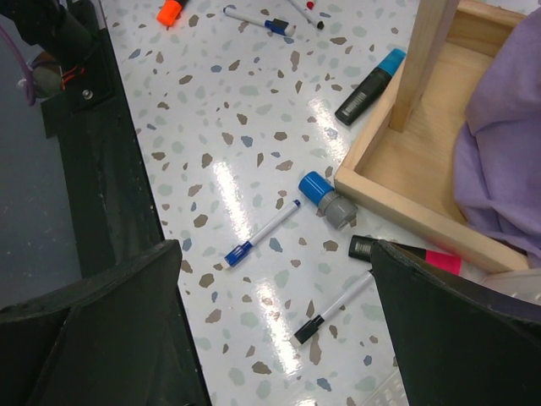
Tell me the distance from the viewpoint to the blue-capped pen at x=262, y=233.
37.3 cm, roughly.

Tell me which way, left or right, the TCP should go for the black-capped pen at x=334, y=309.
Should be right.

Estimate how much forward motion is left before the fingertips draw even with the black-capped pen at x=334, y=309.
Roughly 5.6 cm.

I need to center on the blue-capped pen at x=262, y=233. Shift left or right?
Left!

What's the left-right separation from the fingertips to the blue-and-grey stamp at x=328, y=199?
About 5.4 cm right, I think.

